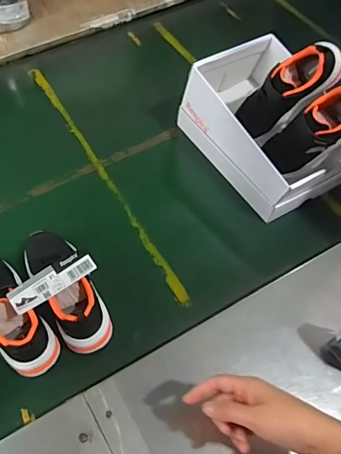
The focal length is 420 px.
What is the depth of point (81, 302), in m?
0.617
